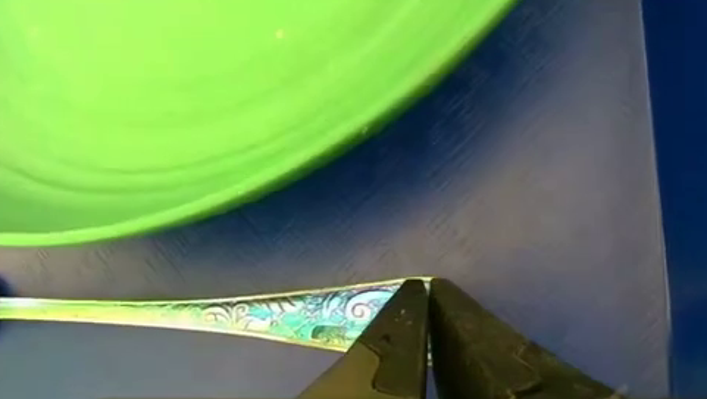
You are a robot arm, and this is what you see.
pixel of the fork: (174,314)
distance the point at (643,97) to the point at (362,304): 3.2 inches
